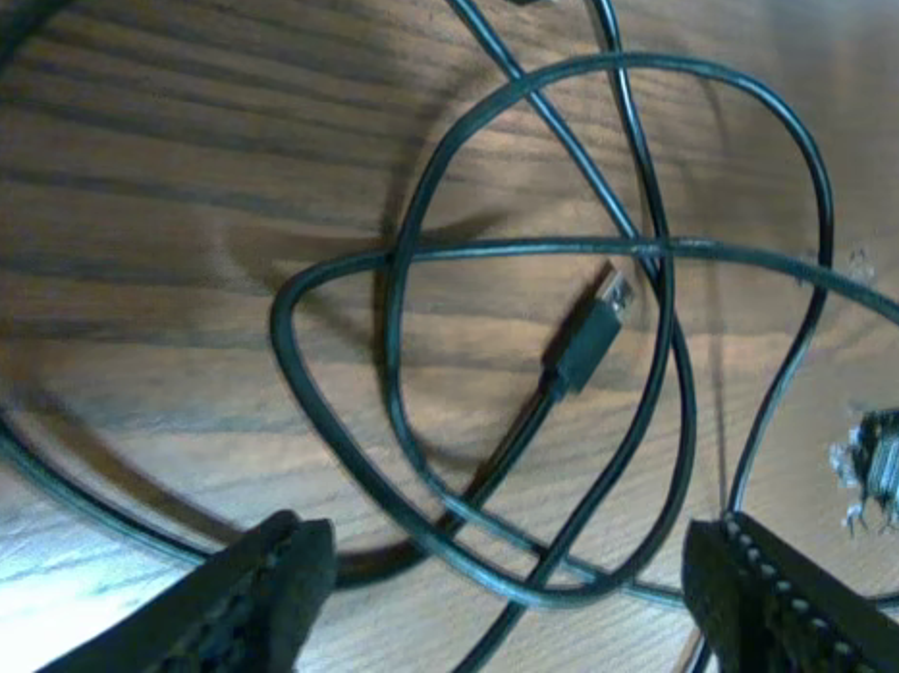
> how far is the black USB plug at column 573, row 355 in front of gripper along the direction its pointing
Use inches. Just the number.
3.8
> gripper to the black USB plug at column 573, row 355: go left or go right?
right
